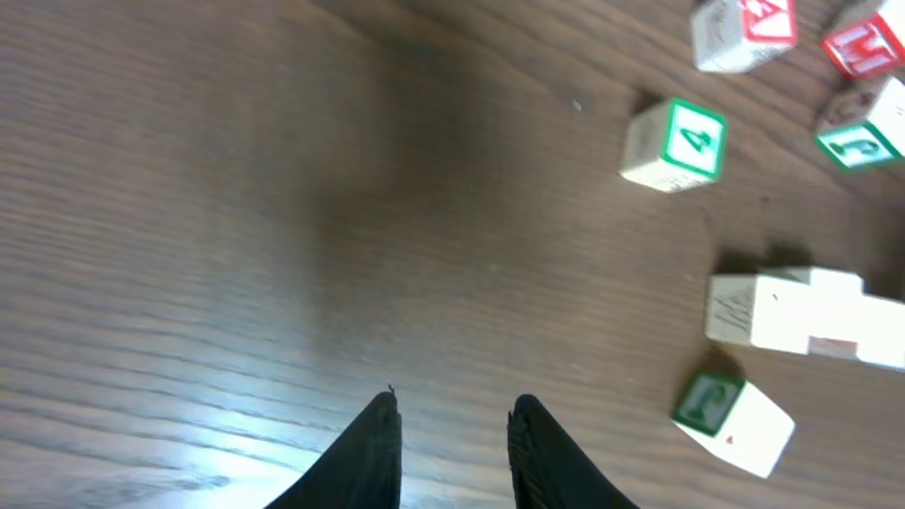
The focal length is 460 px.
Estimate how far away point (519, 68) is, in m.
0.208
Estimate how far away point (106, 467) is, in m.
0.161
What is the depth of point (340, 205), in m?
0.185
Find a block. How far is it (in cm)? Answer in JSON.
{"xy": [676, 133], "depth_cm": 19.2}
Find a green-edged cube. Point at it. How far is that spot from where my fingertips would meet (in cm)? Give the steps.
Where the fingertips would meet: at (451, 417), depth: about 9.5 cm
Green-edged cube: at (863, 120), depth: about 22.4 cm
Forward = object depth - fingertip depth = 22.4 - 9.5 = 12.9 cm
Right of the fingertips: about 20.2 cm
Down from the fingertips: about -10.0 cm
Total distance = sqrt(forward^2 + right^2 + down^2) = sqrt(12.9^2 + 20.2^2 + (-10.0)^2) = 26.0 cm
